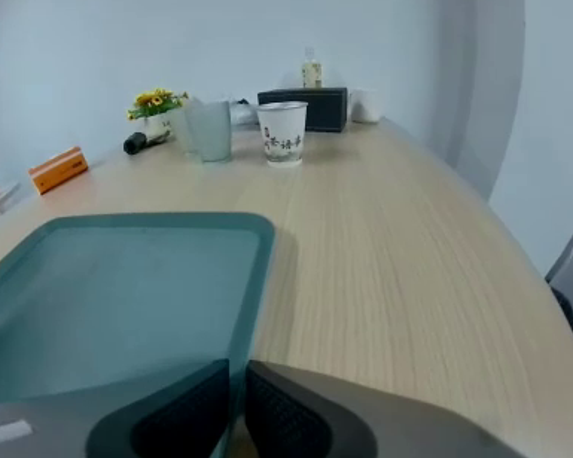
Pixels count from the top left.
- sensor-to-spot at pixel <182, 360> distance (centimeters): 10.1
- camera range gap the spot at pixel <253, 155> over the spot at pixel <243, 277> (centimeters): 24.3
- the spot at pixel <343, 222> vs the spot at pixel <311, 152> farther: spot at pixel <311, 152>
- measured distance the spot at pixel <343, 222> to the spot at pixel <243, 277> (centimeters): 11.0
